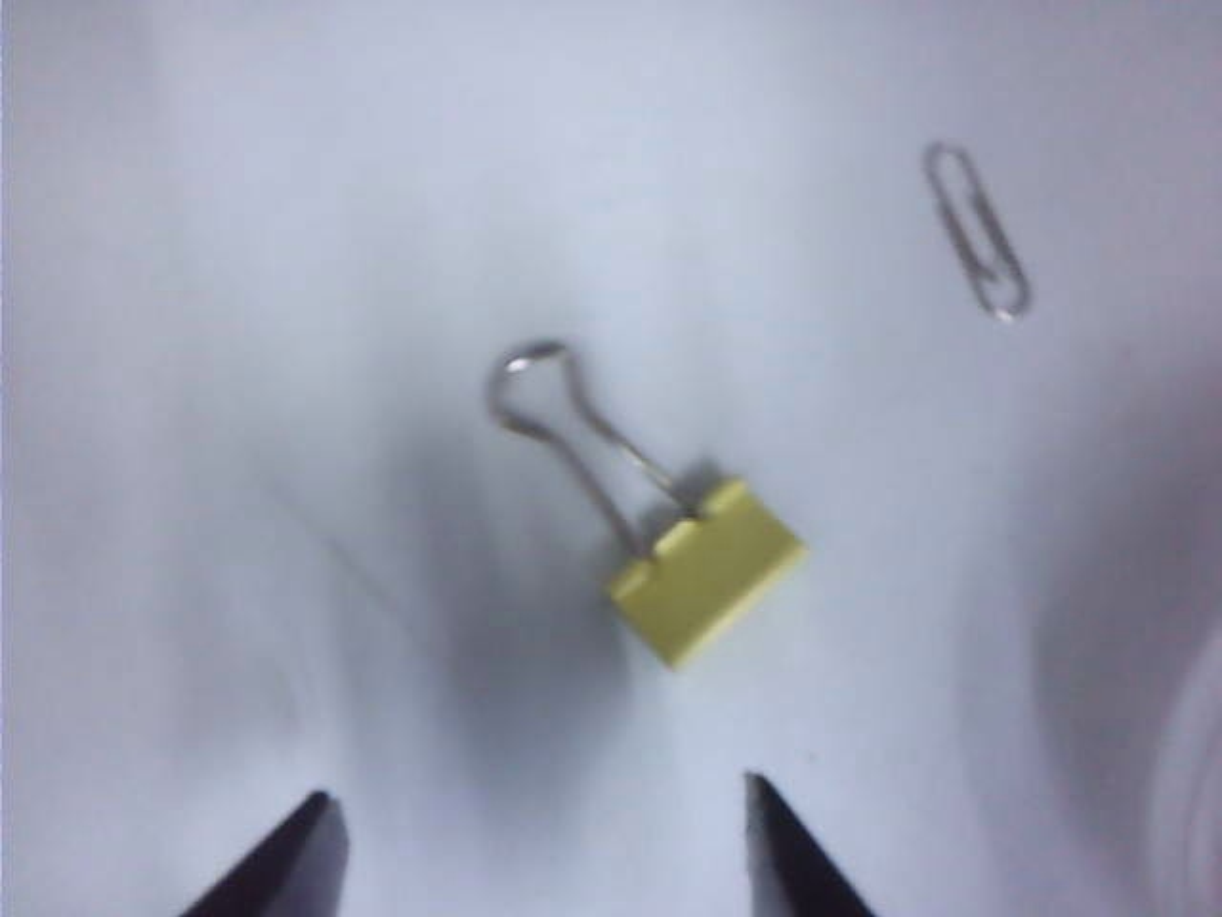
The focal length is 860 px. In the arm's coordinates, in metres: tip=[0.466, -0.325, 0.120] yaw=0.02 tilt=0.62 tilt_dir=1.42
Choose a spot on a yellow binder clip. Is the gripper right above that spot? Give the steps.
Yellow binder clip: at (690, 583)
Where the gripper would land: (535, 747)
Gap right in the picture ≈ 0.020 m
Gap up in the picture ≈ 0.025 m
Picture right, in the arm's axes = (cos(yaw), sin(yaw)) = (cos(0.02), sin(0.02)) = (1.000, 0.020)
Picture up, in the arm's axes = (-sin(yaw), cos(yaw)) = (-0.020, 1.000)
Move = gap right × picture right + gap up × picture up = 0.020 × (1.000, 0.020) + 0.025 × (-0.020, 1.000) = (0.019, 0.025) m
New position = tip + move = (0.466, -0.325) + (0.019, 0.025) = (0.485, -0.300) m
Length of the move = √(0.019² + 0.025²) = 0.031 m
Lined up (within 0.02 m)? 0.031 ≥ 0.02, so no
